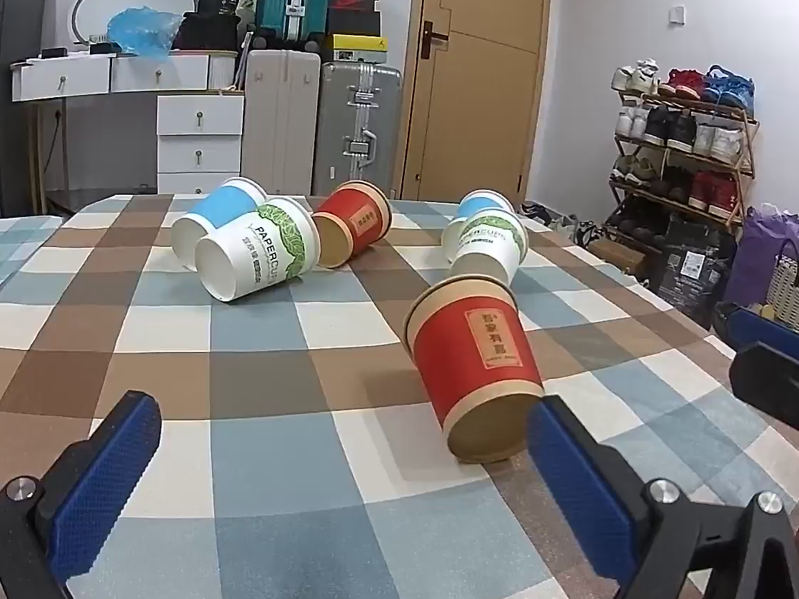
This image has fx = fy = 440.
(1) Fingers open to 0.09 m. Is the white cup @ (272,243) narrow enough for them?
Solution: Yes.
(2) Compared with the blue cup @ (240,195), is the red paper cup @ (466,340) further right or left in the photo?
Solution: Right.
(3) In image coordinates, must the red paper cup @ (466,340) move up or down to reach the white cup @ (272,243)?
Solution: Up.
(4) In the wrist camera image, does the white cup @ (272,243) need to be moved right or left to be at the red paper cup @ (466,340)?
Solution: Right.
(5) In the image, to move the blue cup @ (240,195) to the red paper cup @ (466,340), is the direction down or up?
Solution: Down.
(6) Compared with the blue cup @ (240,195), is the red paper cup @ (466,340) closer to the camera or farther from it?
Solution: Closer.
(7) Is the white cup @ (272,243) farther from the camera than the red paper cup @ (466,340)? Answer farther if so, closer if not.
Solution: Farther.
